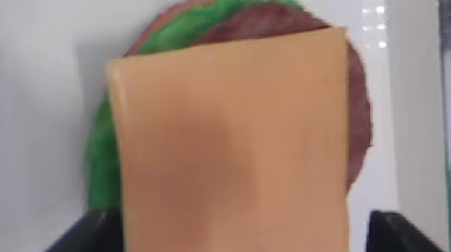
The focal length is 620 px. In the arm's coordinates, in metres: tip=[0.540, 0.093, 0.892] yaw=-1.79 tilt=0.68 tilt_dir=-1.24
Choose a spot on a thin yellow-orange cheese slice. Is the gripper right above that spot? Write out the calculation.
Thin yellow-orange cheese slice: pixel (233, 126)
Spot straight below the gripper: (78, 170)
Gap right in the picture: about 0.039 m
Gap up in the picture: about 0.014 m
Picture right, in the arm's axes = (cos(yaw), sin(yaw)) = (cos(-1.79), sin(-1.79)) = (-0.217, -0.976)
Picture up, in the arm's axes = (-sin(yaw), cos(yaw)) = (0.976, -0.217)
Move = gap right * picture right + gap up * picture up = 0.039 * (-0.217, -0.976) + 0.014 * (0.976, -0.217) = (0.005, -0.041) m
Goal = tip + move = (0.540, 0.093) + (0.005, -0.041) = (0.545, 0.052) m
Distance to move = sqrt(0.005^2 + (-0.041)^2) = 0.041 m
Lined up (within 0.02 m)? 0.041 >= 0.02, so no
